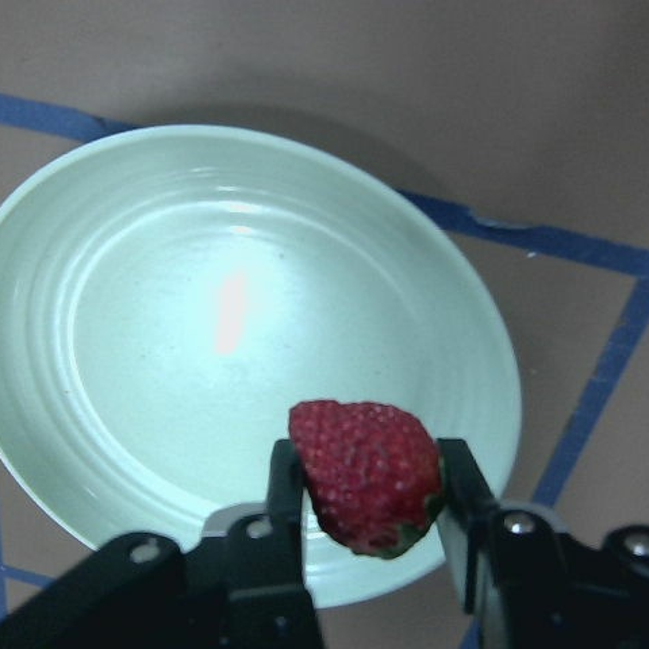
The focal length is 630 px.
Operator: Which way should the plate near (179, 283) slide to reach the nearer side edge of the photo, left or right?
Options: left | right
Robot: left
Operator: Where would the plate near (179, 283) land, top or bottom, once the image is given a quarter-turn clockwise?
Options: bottom | top
Robot: top
